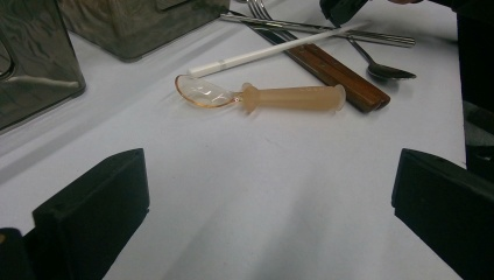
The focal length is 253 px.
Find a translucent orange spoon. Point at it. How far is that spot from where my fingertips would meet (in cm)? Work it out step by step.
Where the fingertips would meet: at (270, 154), depth ~ 11.2 cm
Translucent orange spoon: at (262, 97), depth ~ 19.1 cm
Ahead = object depth - fingertip depth = 19.1 - 11.2 = 7.9 cm
Right of the fingertips ~ 0.2 cm
Down from the fingertips ~ -3.8 cm
Distance = sqrt(ahead**2 + right**2 + down**2) = sqrt(7.9**2 + 0.2**2 + (-3.8)**2) = 8.8 cm
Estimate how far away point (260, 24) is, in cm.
28.2
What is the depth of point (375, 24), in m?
0.343
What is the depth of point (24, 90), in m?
0.145
